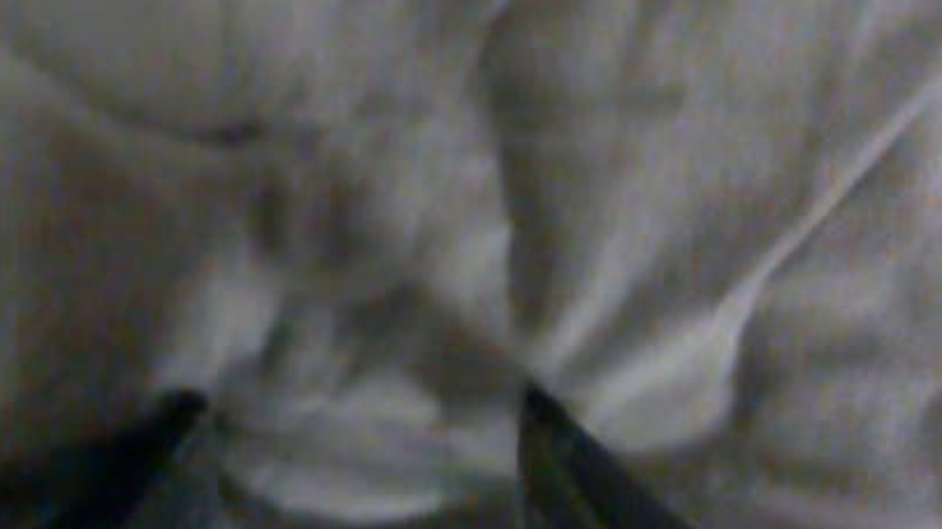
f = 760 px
[request] How far forward along the gripper's pointing direction does the grey cloth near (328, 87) sit relative to the gripper's fingertips (metres)? Answer in a sentence.
[reply] Ignoring sideways offset, the grey cloth is ahead of the fingertips along the tool axis by 0.020 m.
[request] Please report the left/right offset of the grey cloth from the gripper. Answer in metres. Answer in a sentence.
[reply] The arm's lateral step to align the jaws with the grey cloth is 0.004 m left.
[request] Is the grey cloth higher or lower than the gripper's aim point in the wrist camera, and by what distance (metres)? Answer in a sentence.
[reply] The up/down offset of the grey cloth from the tool axis, in the tool frame, is 0.040 m up.
